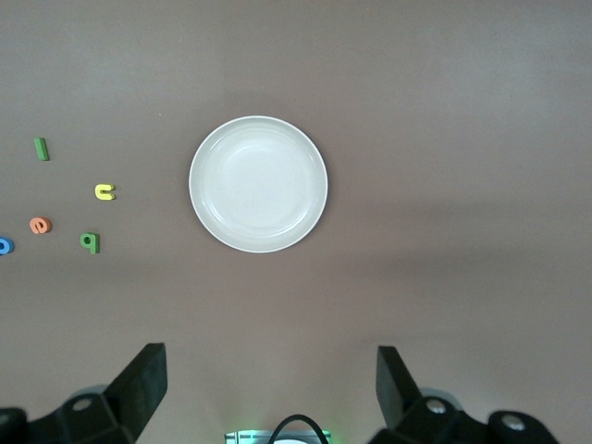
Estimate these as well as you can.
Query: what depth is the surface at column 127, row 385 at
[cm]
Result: 11.7 cm
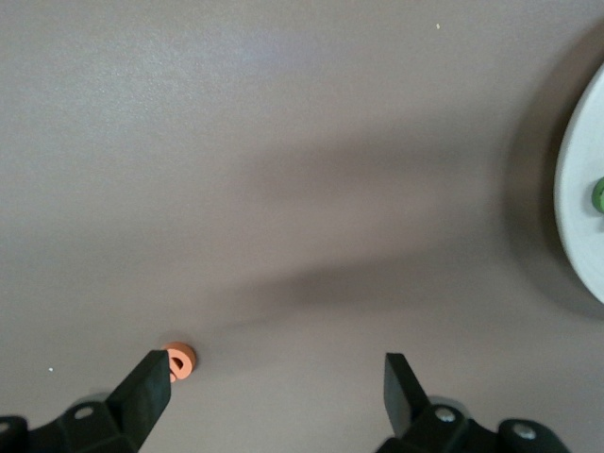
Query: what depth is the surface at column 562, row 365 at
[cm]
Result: 25.1 cm
